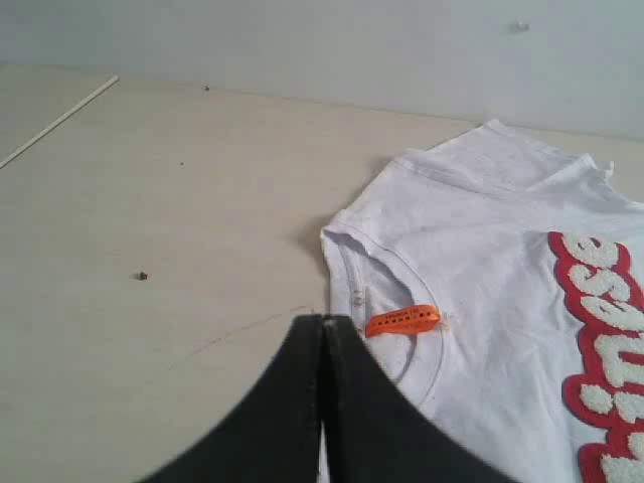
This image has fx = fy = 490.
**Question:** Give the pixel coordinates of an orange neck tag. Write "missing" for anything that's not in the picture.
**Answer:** <403, 320>

